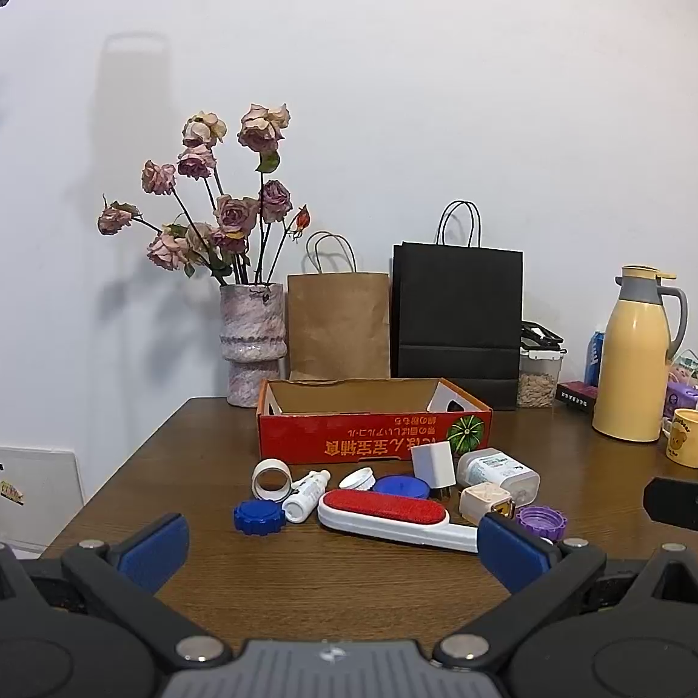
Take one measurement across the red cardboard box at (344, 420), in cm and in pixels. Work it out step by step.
Real size ≈ 32.6 cm
Opposite edges: (258, 422), (490, 419)
Size in the image = √((490 - 258)² + (422 - 419)²) = 232 px
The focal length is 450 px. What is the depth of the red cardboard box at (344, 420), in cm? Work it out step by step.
Distance = focal length × real size / size in the image = 450 × 32.6 / 232 = 63.2 cm
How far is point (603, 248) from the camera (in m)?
0.920
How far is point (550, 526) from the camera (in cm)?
39.9
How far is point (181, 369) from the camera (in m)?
0.980
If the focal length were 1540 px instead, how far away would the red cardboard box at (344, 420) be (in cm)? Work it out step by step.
Distance = focal length × real size / size in the image = 1540 × 32.6 / 232 = 216.4 cm
